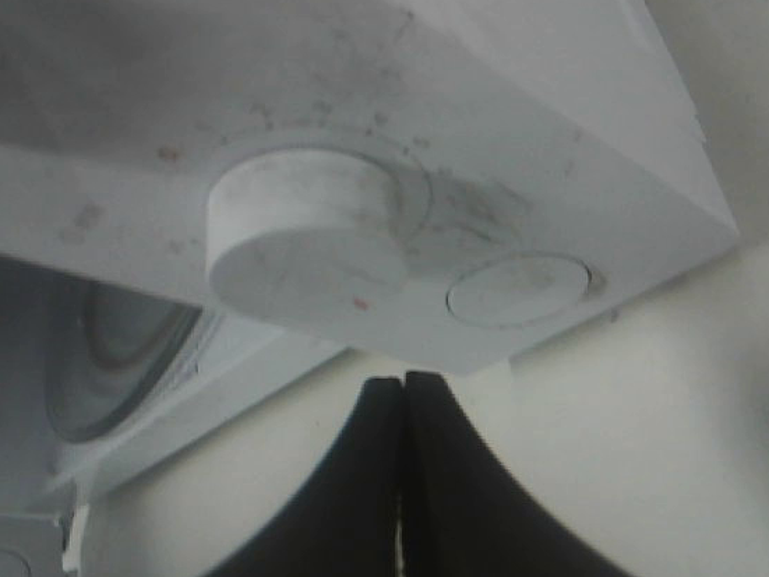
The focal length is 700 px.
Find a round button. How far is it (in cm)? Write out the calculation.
Position in the image: (518, 289)
Opposite edges: (449, 306), (589, 275)
Size in the image = √((589 - 449)² + (306 - 275)²) = 143 px
Real size ≈ 3.5 cm
Distance = focal length · real size / size in the image = 700 · 3.5 / 143 = 17.1 cm
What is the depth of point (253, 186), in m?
0.119
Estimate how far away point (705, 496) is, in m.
0.171
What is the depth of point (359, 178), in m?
0.122
